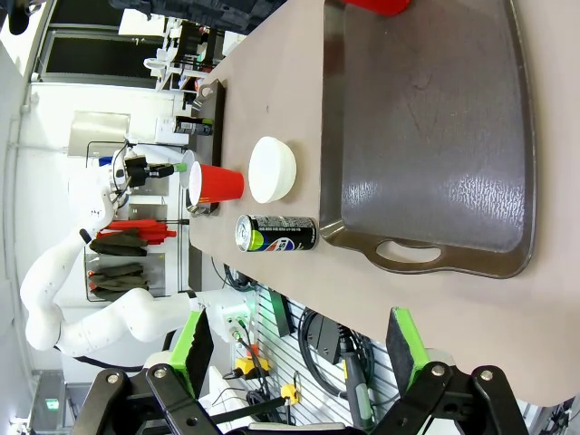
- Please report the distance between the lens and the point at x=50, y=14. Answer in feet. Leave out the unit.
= 8.6
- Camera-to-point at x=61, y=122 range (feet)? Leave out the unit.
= 10.0
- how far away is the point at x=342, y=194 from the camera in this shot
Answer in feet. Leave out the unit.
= 1.5
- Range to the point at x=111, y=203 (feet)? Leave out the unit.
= 2.8
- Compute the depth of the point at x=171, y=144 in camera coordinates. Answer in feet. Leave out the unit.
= 12.4
